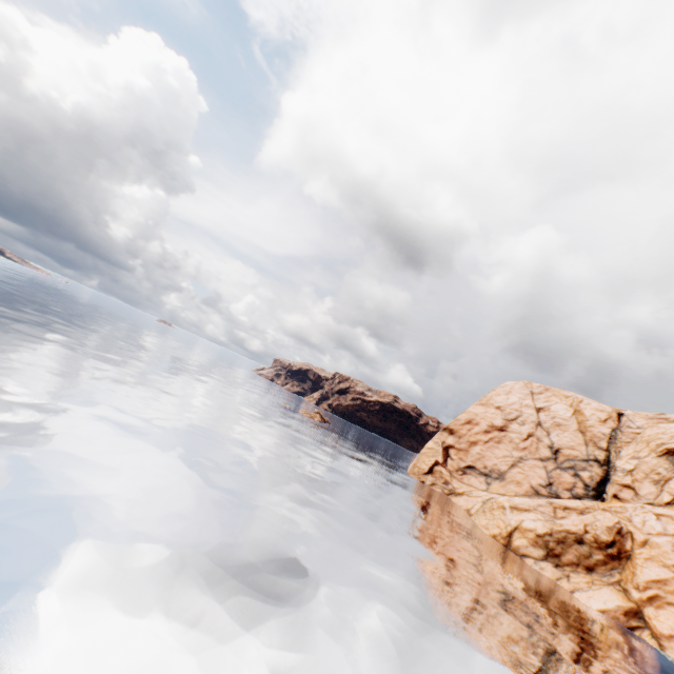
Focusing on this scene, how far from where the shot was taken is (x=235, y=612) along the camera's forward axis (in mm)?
11531

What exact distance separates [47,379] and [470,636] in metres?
32.4

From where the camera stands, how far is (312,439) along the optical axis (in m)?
51.7

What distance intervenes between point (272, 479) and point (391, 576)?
11049mm

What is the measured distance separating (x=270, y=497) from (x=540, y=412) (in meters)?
64.1

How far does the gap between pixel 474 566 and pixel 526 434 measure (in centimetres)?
4612

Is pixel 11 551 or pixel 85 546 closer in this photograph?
pixel 11 551

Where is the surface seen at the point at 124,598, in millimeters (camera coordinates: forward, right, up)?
(10133, -6381, -7869)

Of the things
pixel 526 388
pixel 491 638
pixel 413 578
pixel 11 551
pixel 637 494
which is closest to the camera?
pixel 11 551

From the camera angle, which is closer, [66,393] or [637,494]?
[66,393]

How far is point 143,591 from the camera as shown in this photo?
10695 mm

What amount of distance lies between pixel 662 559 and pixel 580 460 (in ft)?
89.2

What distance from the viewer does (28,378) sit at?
2447cm

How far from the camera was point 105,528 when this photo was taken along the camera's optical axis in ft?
41.9

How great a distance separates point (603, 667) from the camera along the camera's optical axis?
1981cm

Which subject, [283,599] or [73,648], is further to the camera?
[283,599]

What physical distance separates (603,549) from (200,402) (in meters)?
47.3

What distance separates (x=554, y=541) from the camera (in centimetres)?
3622

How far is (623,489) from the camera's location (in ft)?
144

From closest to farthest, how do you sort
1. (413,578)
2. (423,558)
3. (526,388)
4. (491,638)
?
(491,638), (413,578), (423,558), (526,388)

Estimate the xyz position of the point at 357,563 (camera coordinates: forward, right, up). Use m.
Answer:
(18.81, 1.15, -12.67)

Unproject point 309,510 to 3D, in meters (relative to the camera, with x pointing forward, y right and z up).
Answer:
(23.41, -1.94, -12.03)

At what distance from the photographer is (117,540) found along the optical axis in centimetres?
1236
